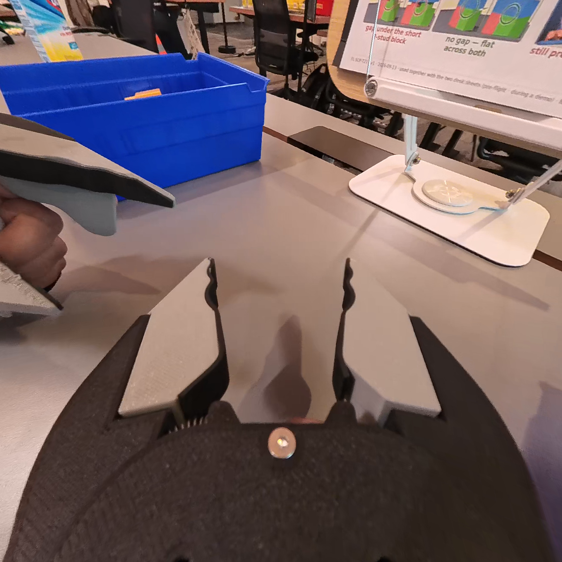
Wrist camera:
Which of the spot at (134, 551) and the spot at (433, 332) is the camera farther from?
The spot at (433, 332)
Where along the depth axis is the spot at (502, 248), counting from the camera?
26.1 cm
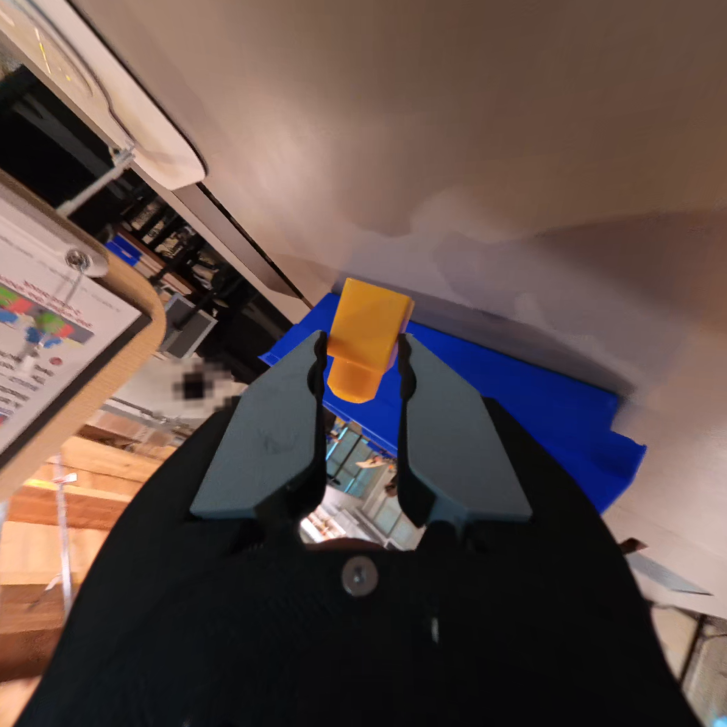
Which of the spot at (522, 268) and the spot at (136, 414) is the camera farther from?
The spot at (136, 414)
Where along the depth axis is the spot at (395, 591), counting from the camera?
4.8 cm
